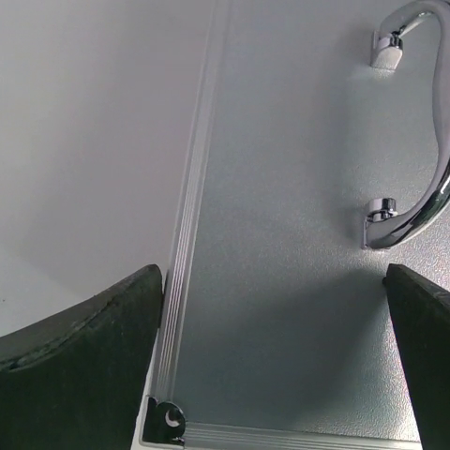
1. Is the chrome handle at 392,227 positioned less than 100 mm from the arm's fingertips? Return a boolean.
True
